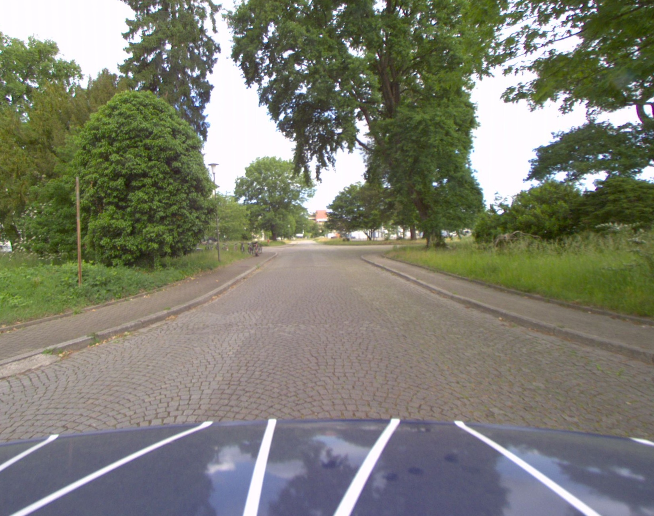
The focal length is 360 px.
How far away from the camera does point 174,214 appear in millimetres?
11985

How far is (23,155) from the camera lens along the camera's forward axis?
16.6m

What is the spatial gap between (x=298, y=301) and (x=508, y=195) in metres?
14.3

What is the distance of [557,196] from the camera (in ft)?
60.7

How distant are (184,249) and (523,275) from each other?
1103 cm

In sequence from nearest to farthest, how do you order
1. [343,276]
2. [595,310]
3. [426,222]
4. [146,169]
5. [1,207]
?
[595,310], [146,169], [343,276], [1,207], [426,222]

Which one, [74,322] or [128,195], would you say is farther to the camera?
[128,195]

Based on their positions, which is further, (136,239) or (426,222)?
(426,222)

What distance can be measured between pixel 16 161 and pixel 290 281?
15.8 metres

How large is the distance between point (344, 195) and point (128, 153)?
6089 cm

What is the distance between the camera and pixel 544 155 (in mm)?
24375

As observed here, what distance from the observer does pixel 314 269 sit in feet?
58.7

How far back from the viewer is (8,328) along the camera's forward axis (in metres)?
5.68

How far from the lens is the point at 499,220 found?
755 inches

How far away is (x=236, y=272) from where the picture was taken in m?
16.6

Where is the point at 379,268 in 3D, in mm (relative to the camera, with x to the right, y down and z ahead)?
(2348, 477, 18479)

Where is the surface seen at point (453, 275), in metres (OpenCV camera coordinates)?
(4.13, 0.55, 13.24)

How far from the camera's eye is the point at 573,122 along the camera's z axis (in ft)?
16.7

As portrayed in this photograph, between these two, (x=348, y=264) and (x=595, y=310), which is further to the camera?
(x=348, y=264)

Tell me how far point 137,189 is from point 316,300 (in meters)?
7.28

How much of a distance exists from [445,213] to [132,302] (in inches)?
820

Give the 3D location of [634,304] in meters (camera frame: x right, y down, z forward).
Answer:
(5.27, 0.79, 7.37)

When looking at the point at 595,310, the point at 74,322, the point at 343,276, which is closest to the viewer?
the point at 74,322
